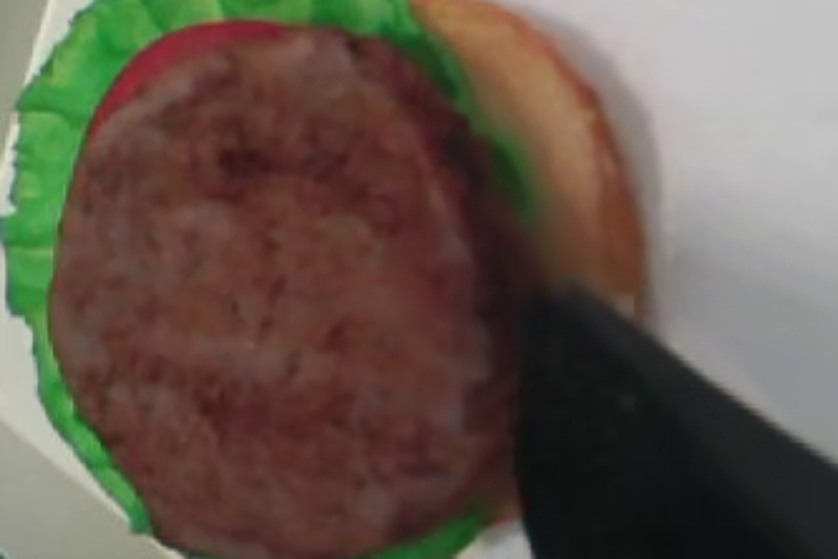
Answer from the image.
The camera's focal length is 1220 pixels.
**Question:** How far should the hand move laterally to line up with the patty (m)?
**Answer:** 0.010 metres to the right

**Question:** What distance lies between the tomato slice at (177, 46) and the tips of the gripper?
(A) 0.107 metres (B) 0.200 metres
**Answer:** (A)

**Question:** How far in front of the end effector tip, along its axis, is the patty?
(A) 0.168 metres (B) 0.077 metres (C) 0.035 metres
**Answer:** (B)

